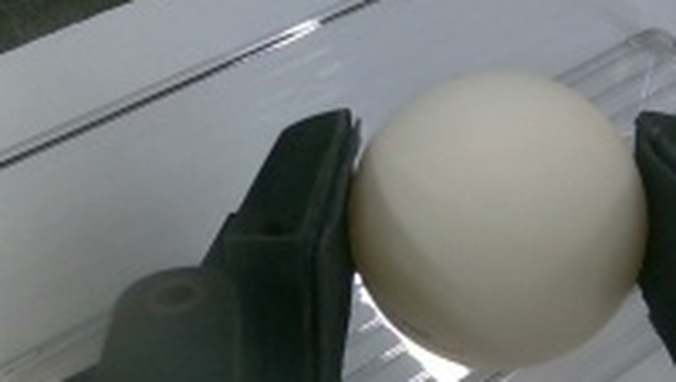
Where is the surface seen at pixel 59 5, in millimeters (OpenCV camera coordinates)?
(-503, -341, 1377)

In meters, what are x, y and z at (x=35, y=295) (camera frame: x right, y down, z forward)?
(-0.090, 0.031, 0.236)

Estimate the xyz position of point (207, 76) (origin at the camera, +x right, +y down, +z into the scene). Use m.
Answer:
(-0.030, -0.027, 0.176)

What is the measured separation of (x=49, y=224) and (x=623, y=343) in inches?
7.19

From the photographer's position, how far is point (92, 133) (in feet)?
0.567

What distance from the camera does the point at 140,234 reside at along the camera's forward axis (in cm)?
24.4

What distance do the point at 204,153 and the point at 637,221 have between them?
194 millimetres

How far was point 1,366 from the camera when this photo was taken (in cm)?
22.3

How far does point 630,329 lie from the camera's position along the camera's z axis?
0.198 m

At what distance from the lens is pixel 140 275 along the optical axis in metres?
0.234

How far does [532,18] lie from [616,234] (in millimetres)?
207

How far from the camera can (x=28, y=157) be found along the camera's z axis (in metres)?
0.170

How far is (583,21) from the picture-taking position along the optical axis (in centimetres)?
26.8

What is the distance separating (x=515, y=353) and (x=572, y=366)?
11.9 centimetres

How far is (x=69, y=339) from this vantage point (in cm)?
22.4

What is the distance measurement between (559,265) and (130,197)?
19.7cm

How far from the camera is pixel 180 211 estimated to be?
24.7 centimetres
